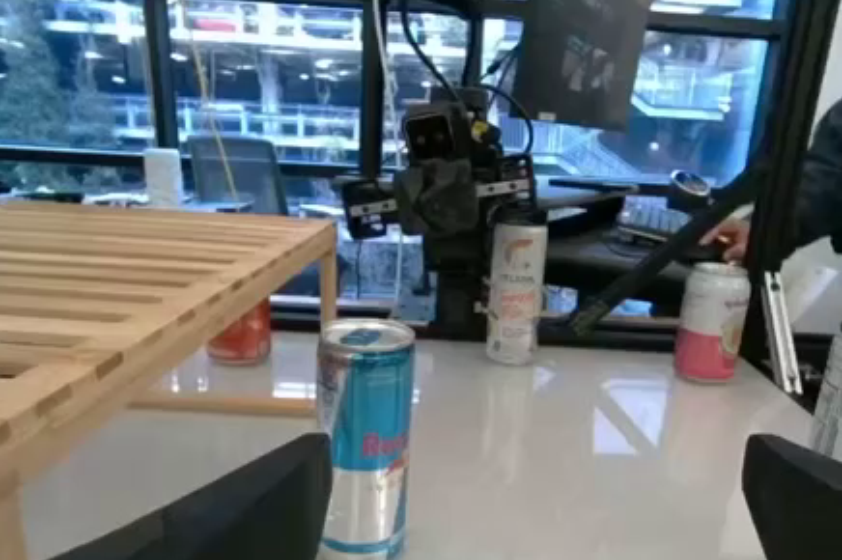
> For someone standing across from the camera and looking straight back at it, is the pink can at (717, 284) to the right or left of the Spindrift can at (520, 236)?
Left.
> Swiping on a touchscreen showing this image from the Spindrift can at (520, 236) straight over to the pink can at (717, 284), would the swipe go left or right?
Right.
